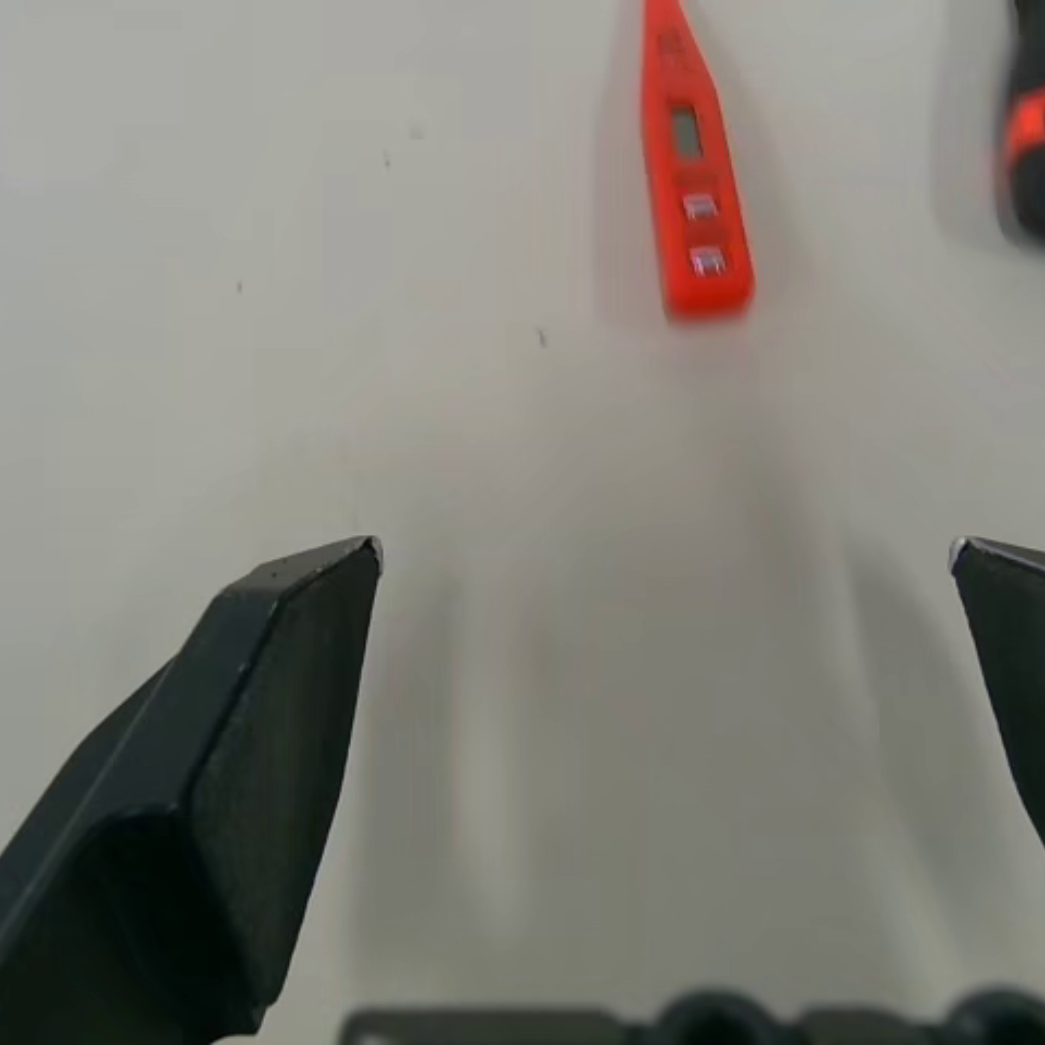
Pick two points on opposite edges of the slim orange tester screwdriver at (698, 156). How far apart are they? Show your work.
Real size ≈ 1.7 cm
Edges: (647, 163), (729, 152)
Size in pixels = √((729 - 647)² + (163 - 152)²) = 83 px
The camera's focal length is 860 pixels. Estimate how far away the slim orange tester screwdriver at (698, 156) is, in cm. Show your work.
Distance from the camera = focal length · real size / size in pixels = 860 · 1.7 / 83 = 17.6 cm
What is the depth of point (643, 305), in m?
0.17
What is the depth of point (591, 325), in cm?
17.0
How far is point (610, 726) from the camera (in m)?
0.14
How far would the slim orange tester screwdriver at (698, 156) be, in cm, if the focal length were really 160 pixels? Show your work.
Distance from the camera = focal length · real size / size in pixels = 160 · 1.7 / 83 = 3.3 cm
